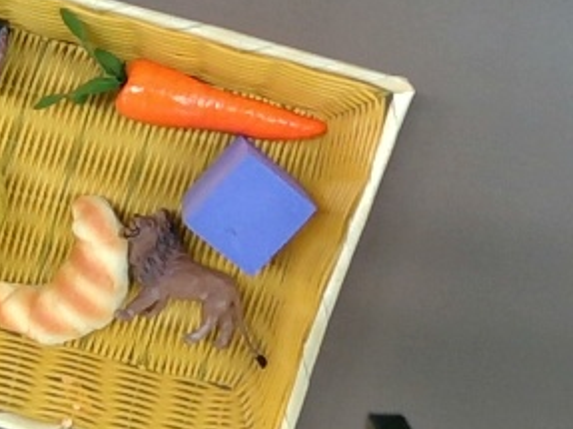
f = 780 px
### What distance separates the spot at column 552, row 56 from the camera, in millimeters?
557 millimetres or so.

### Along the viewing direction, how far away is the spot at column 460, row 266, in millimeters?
Looks like 586 millimetres.

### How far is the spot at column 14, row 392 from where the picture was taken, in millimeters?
Around 535 millimetres.

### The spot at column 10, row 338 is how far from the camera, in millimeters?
About 563 millimetres from the camera.

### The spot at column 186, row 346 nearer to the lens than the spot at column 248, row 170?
No

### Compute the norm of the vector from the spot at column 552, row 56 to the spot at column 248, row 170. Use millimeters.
approx 235 millimetres

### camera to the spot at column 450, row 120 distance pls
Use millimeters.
Depth: 560 millimetres.

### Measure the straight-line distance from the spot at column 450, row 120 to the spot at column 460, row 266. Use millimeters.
I get 108 millimetres.

